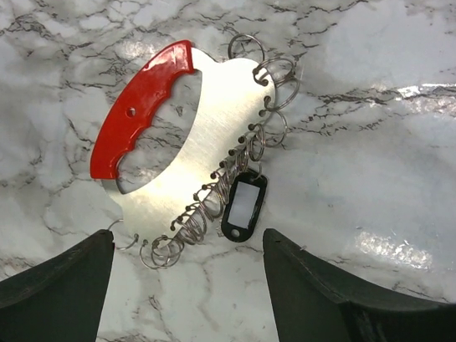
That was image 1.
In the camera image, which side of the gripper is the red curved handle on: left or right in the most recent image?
left

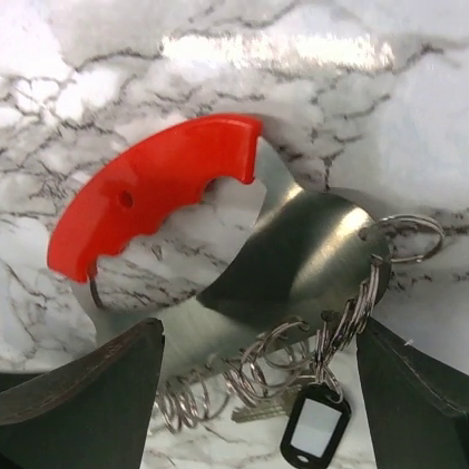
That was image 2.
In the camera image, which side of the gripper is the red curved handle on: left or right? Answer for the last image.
left

